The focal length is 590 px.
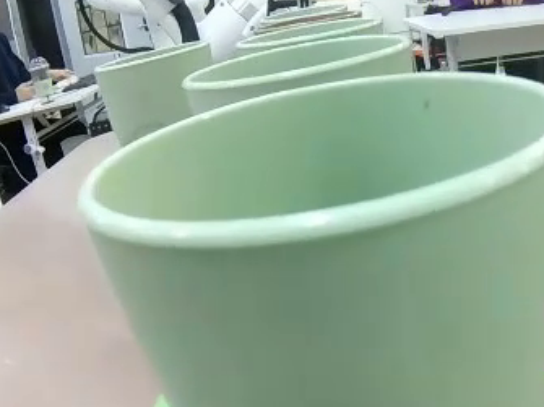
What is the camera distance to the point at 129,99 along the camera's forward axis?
383 millimetres

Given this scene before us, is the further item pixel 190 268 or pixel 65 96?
pixel 65 96

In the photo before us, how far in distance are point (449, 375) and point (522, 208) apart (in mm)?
22

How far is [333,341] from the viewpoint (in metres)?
0.063

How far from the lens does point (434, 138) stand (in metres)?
0.115

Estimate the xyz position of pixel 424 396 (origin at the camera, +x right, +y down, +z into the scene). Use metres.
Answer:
(0.018, 0.024, 0.066)

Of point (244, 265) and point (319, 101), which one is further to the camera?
point (319, 101)

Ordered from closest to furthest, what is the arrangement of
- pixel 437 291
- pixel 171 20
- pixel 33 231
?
pixel 437 291 → pixel 33 231 → pixel 171 20

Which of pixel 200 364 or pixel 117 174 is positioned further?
pixel 117 174

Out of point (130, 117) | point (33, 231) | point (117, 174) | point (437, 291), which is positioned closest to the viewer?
point (437, 291)

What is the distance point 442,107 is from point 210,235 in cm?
6.9

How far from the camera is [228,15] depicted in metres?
0.768

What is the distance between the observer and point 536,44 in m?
1.595

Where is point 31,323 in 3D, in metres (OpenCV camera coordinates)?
(-0.187, 0.093, 0.417)

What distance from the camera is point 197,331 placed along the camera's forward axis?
0.226ft

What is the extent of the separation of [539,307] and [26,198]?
0.785 metres

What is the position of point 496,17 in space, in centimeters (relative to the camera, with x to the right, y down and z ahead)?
(73.3, -61.9, 174.5)

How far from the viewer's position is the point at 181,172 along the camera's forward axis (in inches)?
4.50

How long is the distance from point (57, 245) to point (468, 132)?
0.522 m

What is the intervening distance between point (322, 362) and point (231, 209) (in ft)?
0.203

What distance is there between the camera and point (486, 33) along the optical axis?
159.2 cm

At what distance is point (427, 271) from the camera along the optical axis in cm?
5.9

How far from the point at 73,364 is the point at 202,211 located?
279 mm
